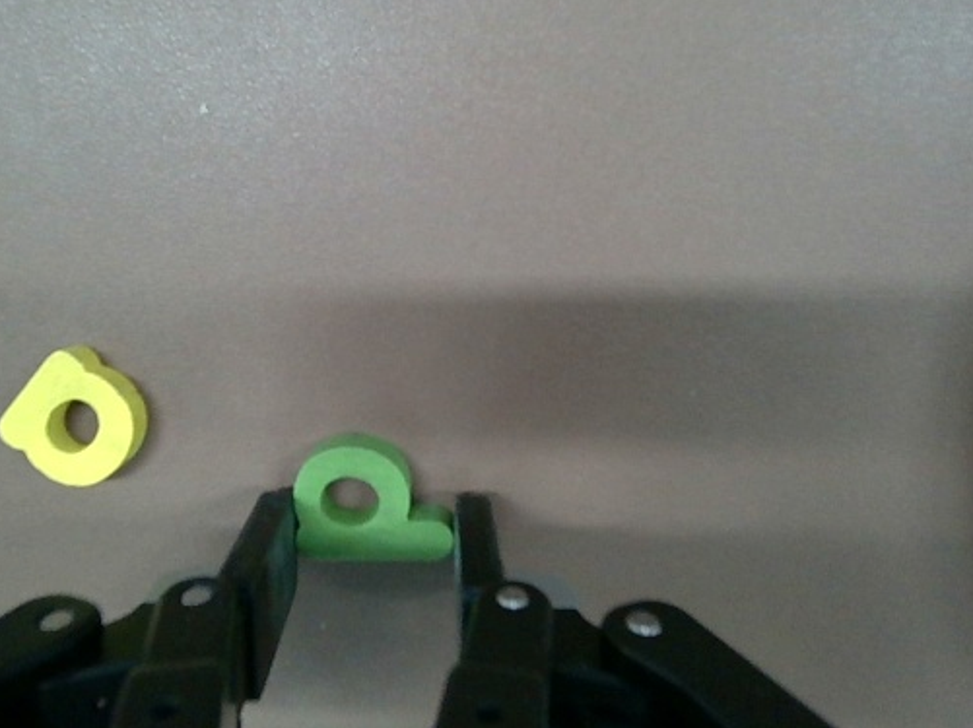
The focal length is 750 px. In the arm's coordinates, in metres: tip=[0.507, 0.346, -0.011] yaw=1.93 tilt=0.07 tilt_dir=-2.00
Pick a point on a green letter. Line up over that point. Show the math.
Green letter: at (354, 499)
Where the gripper would land: (378, 540)
Gap right in the image ≈ -0.004 m
Gap up in the image ≈ 0.011 m
Image right, in the arm's axes = (cos(yaw), sin(yaw)) = (cos(1.93), sin(1.93)) = (-0.352, 0.936)
Image up, in the arm's axes = (-sin(yaw), cos(yaw)) = (-0.936, -0.352)
Move = gap right × image right + gap up × image up = -0.004 × (-0.352, 0.936) + 0.011 × (-0.936, -0.352) = (-0.009, -0.008) m
Target = tip + move = (0.507, 0.346) + (-0.009, -0.008) = (0.498, 0.338) m
Distance to move = √((-0.009)² + (-0.008)²) = 0.012 m
Already lined up (within 0.02 m)? 0.012 < 0.02, so yes
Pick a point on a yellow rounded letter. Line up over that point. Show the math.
Yellow rounded letter: at (76, 416)
Where the gripper would land: (378, 540)
Gap right in the image ≈ -0.064 m
Gap up in the image ≈ 0.029 m
Image right, in the arm's axes = (cos(yaw), sin(yaw)) = (cos(1.93), sin(1.93)) = (-0.352, 0.936)
Image up, in the arm's axes = (-sin(yaw), cos(yaw)) = (-0.936, -0.352)
Move = gap right × image right + gap up × image up = -0.064 × (-0.352, 0.936) + 0.029 × (-0.936, -0.352) = (-0.005, -0.070) m
Target = tip + move = (0.507, 0.346) + (-0.005, -0.070) = (0.502, 0.276) m
Distance to move = √((-0.005)² + (-0.070)²) = 0.070 m
Already lined up (within 0.02 m)? 0.070 ≥ 0.02, so no
